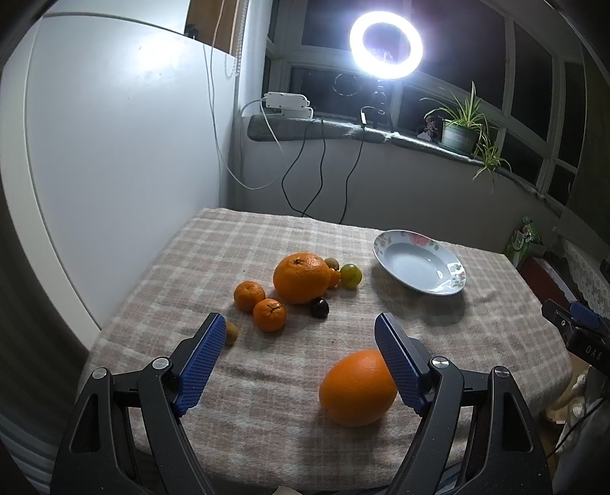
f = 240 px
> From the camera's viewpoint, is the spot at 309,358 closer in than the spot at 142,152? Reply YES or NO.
YES.
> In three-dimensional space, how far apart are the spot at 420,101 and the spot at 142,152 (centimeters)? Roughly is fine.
150 cm.
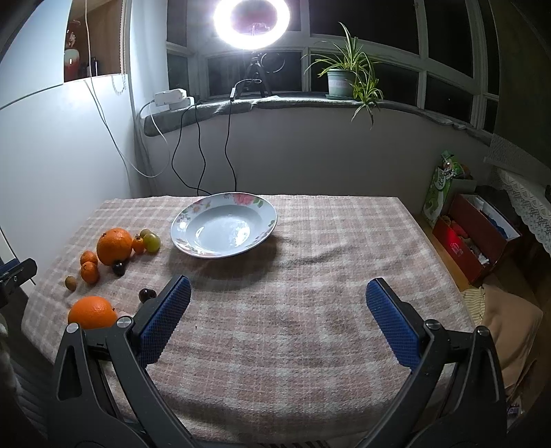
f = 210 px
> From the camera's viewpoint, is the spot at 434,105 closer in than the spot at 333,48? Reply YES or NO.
NO.
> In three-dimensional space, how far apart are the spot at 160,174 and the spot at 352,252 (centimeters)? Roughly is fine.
73 cm.
